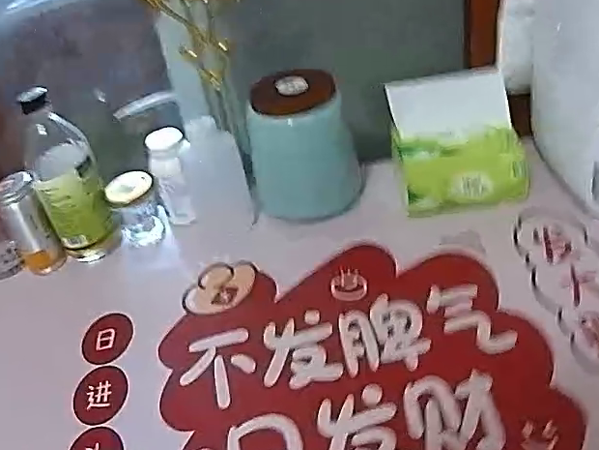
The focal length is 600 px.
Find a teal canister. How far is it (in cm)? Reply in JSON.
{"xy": [298, 135], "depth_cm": 54.7}
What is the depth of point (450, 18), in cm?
62.1
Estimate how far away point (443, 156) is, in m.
0.574
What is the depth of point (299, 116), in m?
0.539
